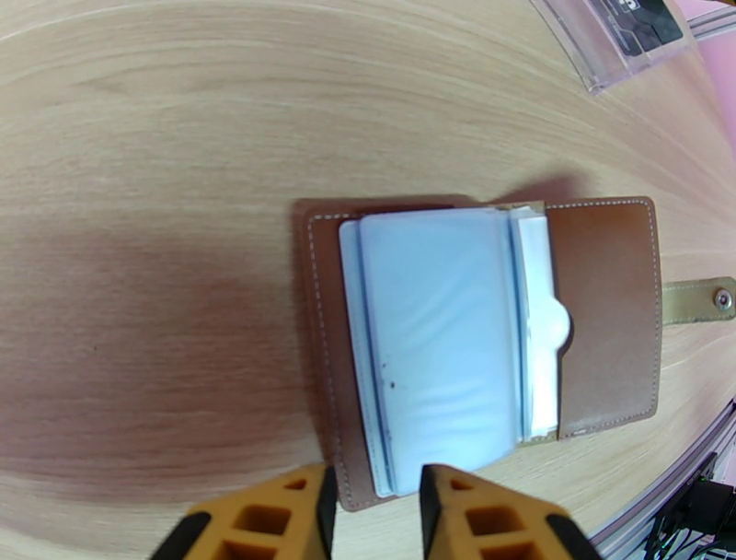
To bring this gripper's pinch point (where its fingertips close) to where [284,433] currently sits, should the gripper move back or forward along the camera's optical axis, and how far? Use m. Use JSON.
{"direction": "forward", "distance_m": 0.028}

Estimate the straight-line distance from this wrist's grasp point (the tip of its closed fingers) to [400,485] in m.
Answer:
0.04

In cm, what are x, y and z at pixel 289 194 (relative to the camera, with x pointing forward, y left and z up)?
(12.0, 2.6, 3.0)

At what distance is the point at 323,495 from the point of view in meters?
0.08

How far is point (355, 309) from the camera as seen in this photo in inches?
4.59

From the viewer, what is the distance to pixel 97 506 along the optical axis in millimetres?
91

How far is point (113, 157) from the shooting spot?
9.7 centimetres

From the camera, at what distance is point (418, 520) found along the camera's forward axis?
0.14m

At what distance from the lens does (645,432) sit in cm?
20.7

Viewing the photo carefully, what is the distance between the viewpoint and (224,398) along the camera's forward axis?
112mm

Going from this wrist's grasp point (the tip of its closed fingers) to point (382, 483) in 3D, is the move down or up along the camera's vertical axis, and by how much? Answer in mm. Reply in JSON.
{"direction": "down", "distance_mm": 18}

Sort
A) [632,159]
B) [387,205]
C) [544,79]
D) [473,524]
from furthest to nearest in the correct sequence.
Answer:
[632,159] > [544,79] > [387,205] > [473,524]

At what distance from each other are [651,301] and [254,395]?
6.63 inches

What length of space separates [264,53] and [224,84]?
19 millimetres

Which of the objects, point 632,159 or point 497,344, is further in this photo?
point 632,159

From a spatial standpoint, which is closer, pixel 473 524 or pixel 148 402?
pixel 473 524

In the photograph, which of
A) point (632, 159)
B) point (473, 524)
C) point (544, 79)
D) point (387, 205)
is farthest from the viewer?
point (632, 159)

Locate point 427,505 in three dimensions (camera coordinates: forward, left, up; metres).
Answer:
(0.082, -0.013, -0.052)

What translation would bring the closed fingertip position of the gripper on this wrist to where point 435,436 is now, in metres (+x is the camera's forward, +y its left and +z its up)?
(0.035, -0.019, -0.002)

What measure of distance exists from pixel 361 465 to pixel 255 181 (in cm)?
9.8

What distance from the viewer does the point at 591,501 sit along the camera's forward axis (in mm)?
183

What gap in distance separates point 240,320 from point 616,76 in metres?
0.26

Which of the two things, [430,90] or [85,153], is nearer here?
[85,153]

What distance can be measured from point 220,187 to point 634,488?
1.058ft

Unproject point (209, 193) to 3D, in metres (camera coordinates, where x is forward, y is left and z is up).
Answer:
(0.110, 0.051, 0.029)

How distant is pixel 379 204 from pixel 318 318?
0.147 feet

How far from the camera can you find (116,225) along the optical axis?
0.324 ft
